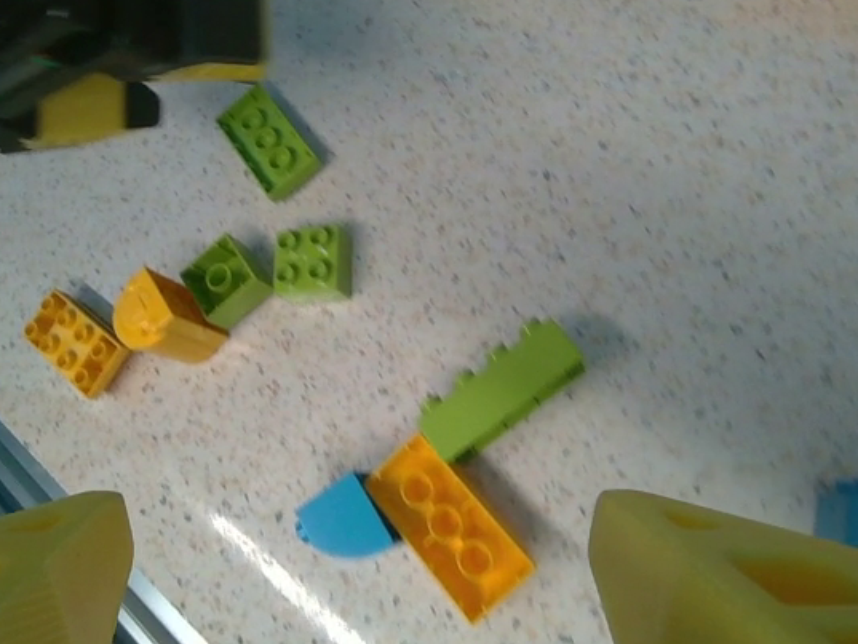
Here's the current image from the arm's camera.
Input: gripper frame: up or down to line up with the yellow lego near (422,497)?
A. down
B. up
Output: A
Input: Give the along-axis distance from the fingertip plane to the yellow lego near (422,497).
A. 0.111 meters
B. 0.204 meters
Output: A
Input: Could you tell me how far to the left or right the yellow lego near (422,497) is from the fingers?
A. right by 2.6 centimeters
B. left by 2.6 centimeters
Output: A
